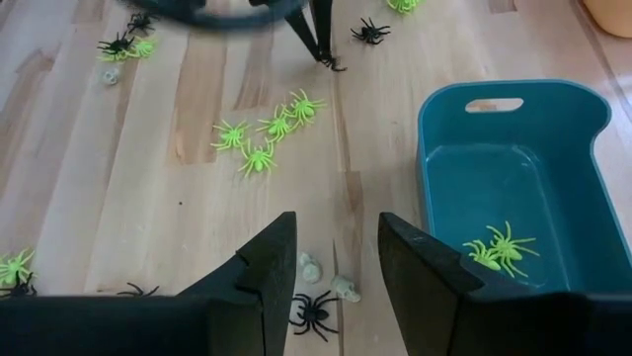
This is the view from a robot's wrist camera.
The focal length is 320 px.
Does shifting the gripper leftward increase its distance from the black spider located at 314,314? no
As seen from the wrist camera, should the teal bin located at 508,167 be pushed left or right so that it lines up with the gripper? left
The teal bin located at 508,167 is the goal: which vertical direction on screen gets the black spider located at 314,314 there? up
